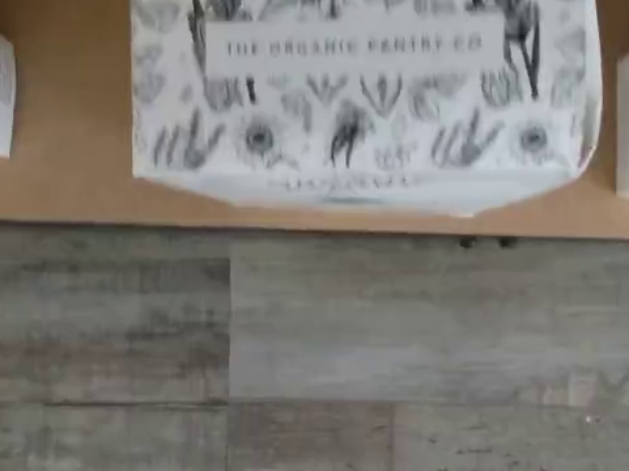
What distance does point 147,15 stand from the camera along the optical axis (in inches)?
8.29

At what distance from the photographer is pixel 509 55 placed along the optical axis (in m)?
0.200

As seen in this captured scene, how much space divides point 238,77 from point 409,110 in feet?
0.150

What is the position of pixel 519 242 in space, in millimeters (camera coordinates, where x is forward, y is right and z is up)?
(459, 118, -4)

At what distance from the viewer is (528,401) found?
17.88 inches

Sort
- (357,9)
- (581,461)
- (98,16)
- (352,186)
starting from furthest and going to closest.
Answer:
(581,461), (98,16), (352,186), (357,9)

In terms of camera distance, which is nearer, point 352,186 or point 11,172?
point 352,186

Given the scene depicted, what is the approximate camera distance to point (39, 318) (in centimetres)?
47.2

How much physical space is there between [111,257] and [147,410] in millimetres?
94

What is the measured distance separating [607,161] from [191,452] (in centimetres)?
28.0

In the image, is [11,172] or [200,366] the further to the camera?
[200,366]

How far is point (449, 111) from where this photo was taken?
0.204 m

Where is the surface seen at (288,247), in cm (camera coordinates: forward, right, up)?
(46.6, -1.6, -0.7)

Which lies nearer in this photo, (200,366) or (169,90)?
(169,90)

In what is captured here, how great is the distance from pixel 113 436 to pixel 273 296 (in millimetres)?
127

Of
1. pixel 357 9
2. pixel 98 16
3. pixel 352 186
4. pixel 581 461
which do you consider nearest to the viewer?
pixel 357 9

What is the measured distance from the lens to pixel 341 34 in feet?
0.669

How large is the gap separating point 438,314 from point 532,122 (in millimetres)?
268

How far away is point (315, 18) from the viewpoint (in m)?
0.205

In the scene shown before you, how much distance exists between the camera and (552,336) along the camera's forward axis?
0.455 m

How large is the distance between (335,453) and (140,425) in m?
0.117

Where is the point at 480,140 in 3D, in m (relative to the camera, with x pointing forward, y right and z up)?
(0.205, 0.043, 0.024)

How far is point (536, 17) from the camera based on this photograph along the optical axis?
0.198 metres
